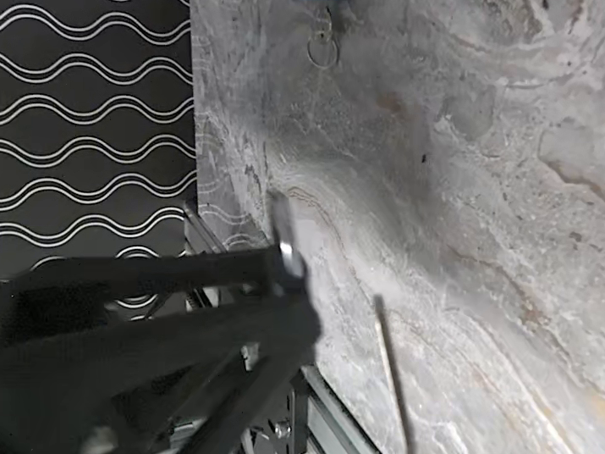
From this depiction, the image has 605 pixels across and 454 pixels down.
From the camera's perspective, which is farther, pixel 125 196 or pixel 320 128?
pixel 125 196

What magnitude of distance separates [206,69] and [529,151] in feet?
1.477

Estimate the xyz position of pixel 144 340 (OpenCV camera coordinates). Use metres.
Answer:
(-0.038, 0.027, 0.161)

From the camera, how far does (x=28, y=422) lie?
14.9 cm

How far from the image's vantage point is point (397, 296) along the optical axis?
0.262m

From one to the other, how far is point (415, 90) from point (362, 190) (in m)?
0.069

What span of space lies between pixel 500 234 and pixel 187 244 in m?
0.593

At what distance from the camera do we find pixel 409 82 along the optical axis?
0.234 meters

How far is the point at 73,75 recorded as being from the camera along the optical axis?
66.4cm

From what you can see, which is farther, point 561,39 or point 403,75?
point 403,75

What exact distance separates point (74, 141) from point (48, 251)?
11.7cm

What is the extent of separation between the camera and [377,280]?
0.916ft

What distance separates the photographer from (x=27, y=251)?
69.6 cm

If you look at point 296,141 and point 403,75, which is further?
point 296,141

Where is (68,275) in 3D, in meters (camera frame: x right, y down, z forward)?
(-0.070, 0.014, 0.202)

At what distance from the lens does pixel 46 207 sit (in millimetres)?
691

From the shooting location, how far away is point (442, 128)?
0.701 feet

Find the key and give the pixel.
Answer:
(398,390)
